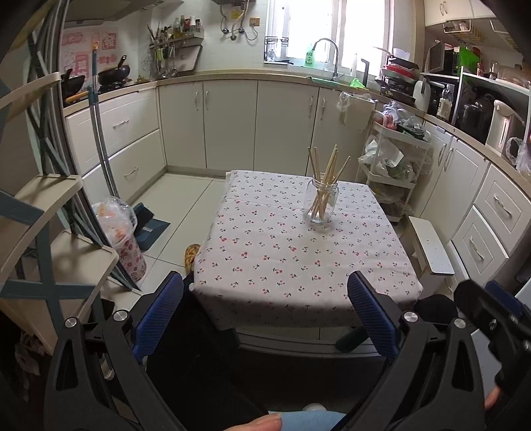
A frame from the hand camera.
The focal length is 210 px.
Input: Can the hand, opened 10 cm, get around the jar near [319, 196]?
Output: Yes.
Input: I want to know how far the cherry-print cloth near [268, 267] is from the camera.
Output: 41.5 cm.
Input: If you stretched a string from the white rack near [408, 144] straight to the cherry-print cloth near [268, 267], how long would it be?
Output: 112.2 cm.
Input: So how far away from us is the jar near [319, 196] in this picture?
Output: 49.8 cm.
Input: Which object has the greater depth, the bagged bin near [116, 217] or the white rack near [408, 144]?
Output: The white rack.
